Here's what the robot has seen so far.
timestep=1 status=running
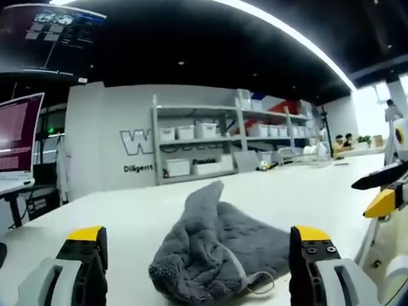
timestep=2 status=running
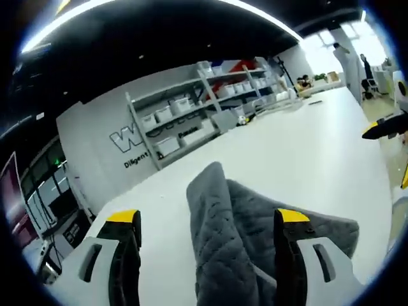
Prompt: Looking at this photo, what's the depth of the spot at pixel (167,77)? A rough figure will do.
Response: The camera is 2.8 m from the spot at pixel (167,77).

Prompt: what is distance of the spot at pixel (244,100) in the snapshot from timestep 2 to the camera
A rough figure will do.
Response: Maybe 3.7 m.

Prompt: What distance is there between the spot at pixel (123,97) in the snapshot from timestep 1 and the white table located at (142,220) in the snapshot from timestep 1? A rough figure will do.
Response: 3.0 m

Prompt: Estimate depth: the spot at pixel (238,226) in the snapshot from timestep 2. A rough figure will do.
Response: It's 0.2 m away.

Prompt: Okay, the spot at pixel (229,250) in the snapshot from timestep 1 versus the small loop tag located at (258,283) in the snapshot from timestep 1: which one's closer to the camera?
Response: It's the small loop tag located at (258,283) in the snapshot from timestep 1.

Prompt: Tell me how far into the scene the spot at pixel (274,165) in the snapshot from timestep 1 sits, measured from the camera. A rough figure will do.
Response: Roughly 1.4 m.

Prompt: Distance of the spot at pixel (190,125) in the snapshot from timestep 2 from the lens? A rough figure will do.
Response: Somewhere near 3.0 m.

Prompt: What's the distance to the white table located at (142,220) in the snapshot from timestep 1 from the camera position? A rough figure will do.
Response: I'd estimate 0.4 m.

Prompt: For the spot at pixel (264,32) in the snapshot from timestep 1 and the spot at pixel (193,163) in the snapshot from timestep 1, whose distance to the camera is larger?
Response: The spot at pixel (193,163) in the snapshot from timestep 1.

